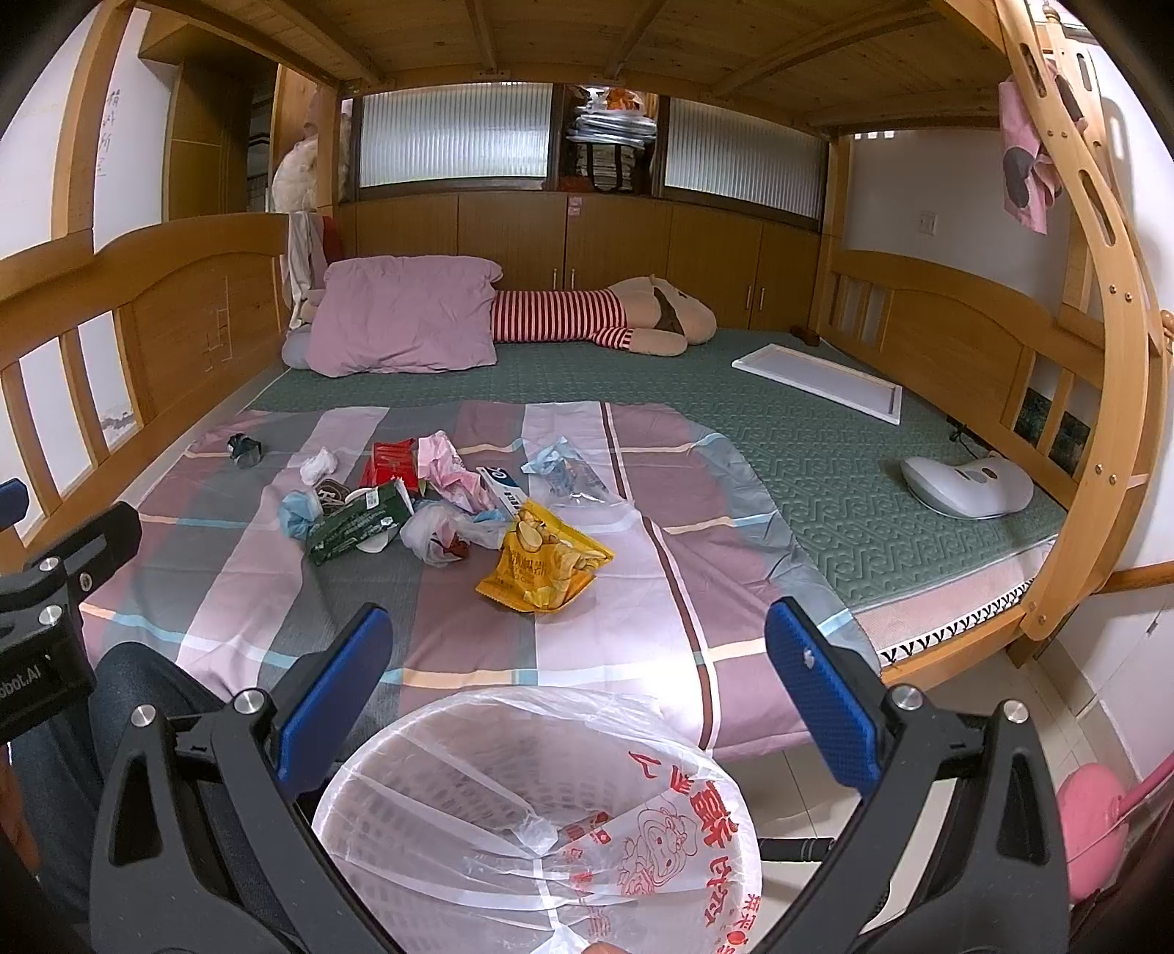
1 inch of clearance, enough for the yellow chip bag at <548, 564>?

no

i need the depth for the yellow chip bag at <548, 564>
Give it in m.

0.43 metres

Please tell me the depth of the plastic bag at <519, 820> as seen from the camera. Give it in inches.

14 inches

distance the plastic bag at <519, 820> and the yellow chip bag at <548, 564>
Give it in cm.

27 centimetres

